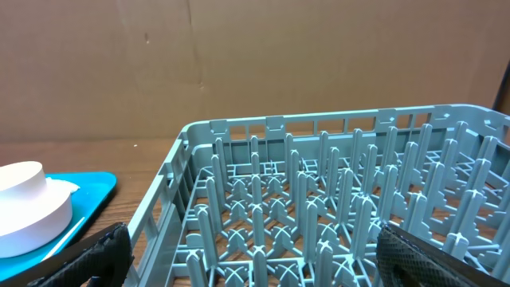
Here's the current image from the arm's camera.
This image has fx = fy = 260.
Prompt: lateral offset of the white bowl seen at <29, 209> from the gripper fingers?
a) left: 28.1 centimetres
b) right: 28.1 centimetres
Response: a

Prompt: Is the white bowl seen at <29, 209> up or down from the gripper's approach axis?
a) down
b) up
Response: a

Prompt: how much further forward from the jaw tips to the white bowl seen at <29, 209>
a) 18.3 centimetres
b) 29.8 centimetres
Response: a

